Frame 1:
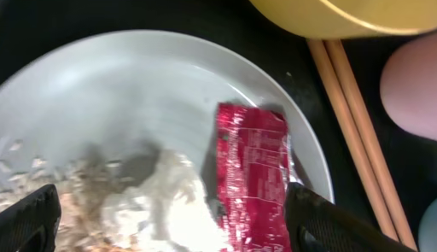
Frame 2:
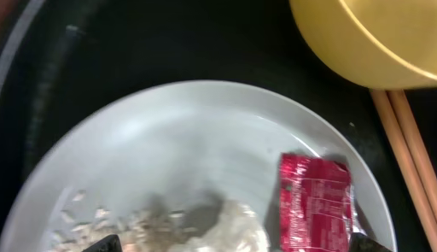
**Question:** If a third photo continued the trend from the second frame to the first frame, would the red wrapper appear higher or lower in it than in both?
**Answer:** higher

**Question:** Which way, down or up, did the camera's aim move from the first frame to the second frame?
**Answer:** up

